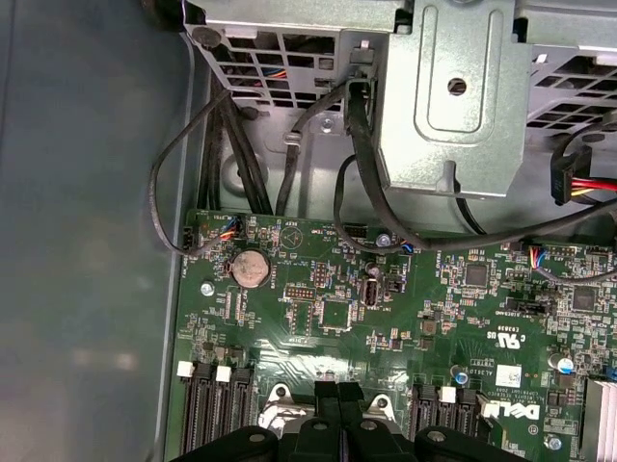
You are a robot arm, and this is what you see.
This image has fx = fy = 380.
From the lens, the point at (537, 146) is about 22 cm away.
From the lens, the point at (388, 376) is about 21 cm away.
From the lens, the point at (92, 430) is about 15 cm away.
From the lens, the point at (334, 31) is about 13 cm away.
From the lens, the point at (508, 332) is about 21 cm away.
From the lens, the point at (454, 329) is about 21 cm away.
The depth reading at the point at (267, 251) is 21 cm.
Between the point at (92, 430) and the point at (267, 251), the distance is 11 cm.
